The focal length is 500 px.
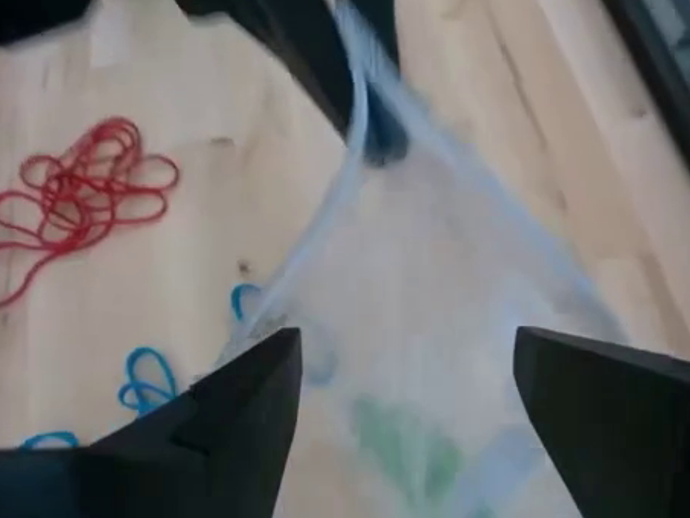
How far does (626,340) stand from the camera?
0.30 metres

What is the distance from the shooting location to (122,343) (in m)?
0.29

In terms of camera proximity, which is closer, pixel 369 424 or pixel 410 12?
pixel 369 424

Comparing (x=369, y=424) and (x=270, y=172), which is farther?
(x=270, y=172)

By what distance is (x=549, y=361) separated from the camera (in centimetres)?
8.9

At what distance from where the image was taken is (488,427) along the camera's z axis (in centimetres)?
28.1

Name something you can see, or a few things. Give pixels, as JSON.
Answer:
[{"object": "clear film", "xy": [402, 441]}]

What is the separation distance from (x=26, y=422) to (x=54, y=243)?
10.5 cm

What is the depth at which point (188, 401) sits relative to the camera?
0.07 meters

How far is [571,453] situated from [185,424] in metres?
0.06

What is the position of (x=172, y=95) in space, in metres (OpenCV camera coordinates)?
(-0.121, -0.116, 0.353)

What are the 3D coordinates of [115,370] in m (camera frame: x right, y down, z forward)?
(-0.131, 0.064, 0.285)

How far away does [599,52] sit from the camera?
0.38 m

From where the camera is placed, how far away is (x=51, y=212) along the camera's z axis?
0.32 m

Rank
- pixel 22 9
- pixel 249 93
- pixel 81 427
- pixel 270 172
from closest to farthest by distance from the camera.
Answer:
pixel 22 9, pixel 81 427, pixel 270 172, pixel 249 93

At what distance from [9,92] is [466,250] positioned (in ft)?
1.09

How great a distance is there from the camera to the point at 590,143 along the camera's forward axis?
0.35 metres

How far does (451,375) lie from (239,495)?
0.24m
